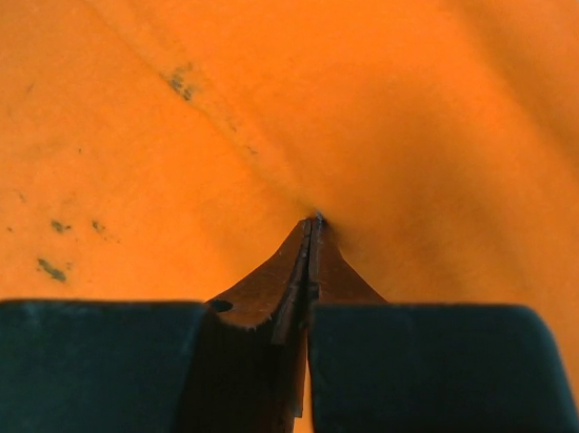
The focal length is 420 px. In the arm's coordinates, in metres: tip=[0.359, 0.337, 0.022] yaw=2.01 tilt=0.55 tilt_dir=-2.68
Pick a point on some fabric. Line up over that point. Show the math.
Fabric: pixel (298, 65)
Going straight down, the gripper lands at: (312, 229)
Offset right in the picture ≈ -0.004 m
Offset up in the picture ≈ 0.057 m
Picture right, in the arm's axes = (cos(yaw), sin(yaw)) = (cos(2.01), sin(2.01)) = (-0.425, 0.905)
Picture up, in the arm's axes = (-sin(yaw), cos(yaw)) = (-0.905, -0.425)
Move = offset right · picture right + offset up · picture up = -0.004 · (-0.425, 0.905) + 0.057 · (-0.905, -0.425) = (-0.050, -0.028) m
New position = tip + move = (0.359, 0.337) + (-0.050, -0.028) = (0.309, 0.309) m
Length of the move = √((-0.050)² + (-0.028)²) = 0.057 m
Lined up before the move (within 0.02 m)? 0.057 ≥ 0.02, so no
